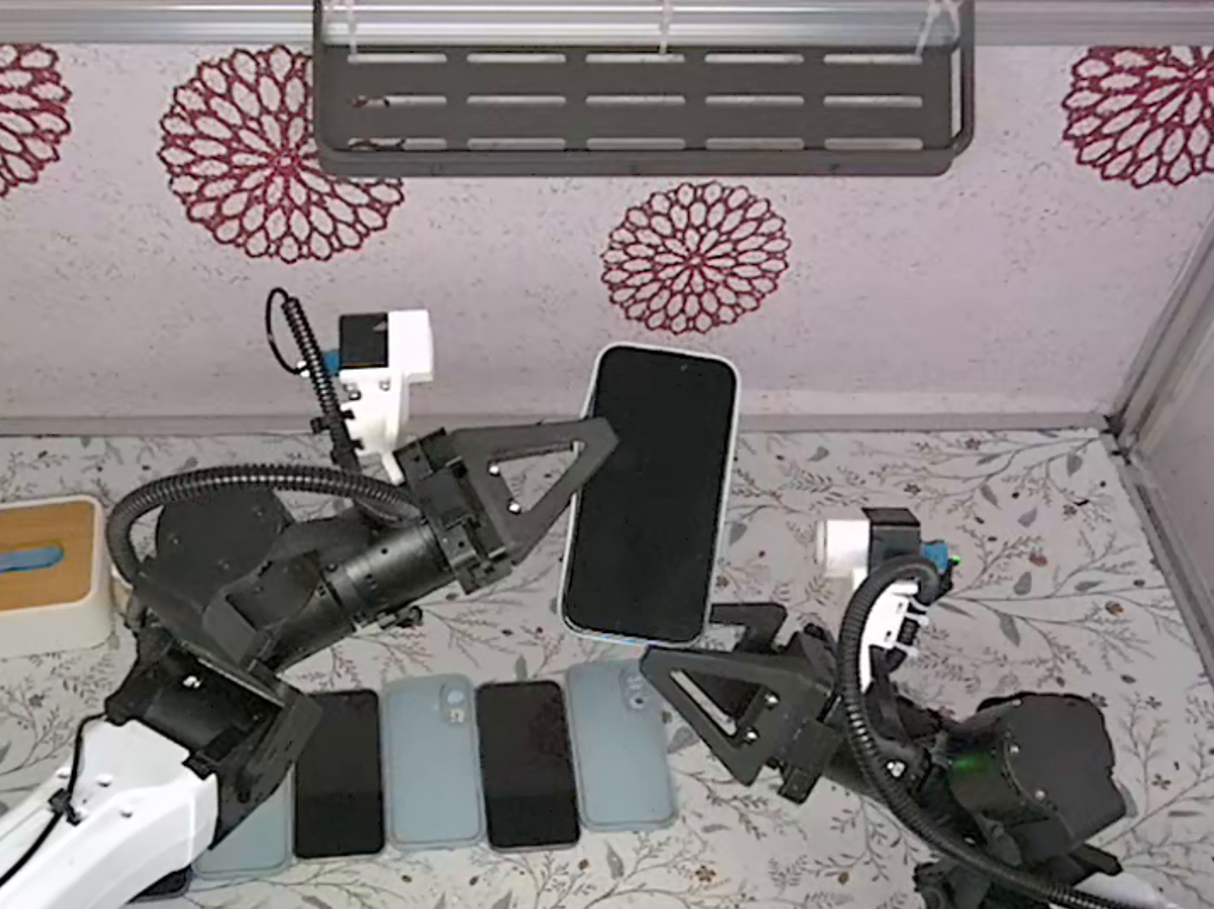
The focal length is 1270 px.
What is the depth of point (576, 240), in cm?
112.8
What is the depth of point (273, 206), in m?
1.094
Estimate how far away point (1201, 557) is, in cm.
119.8
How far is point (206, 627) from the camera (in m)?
0.530
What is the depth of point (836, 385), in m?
1.265
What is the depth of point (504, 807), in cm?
97.6
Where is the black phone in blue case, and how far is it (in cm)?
(530, 787), 97.9 cm
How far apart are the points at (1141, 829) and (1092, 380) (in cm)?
48.2
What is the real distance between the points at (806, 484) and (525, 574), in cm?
29.1
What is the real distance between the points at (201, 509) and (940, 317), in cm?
87.6
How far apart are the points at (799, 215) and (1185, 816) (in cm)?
58.1
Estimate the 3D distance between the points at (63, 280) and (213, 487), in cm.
68.2
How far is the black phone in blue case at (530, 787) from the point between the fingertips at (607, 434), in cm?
42.4
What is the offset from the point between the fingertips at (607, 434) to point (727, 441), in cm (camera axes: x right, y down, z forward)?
5.9, 0.4, -0.4
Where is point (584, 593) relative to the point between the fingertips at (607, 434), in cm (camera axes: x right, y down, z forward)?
-1.2, 7.9, -1.0
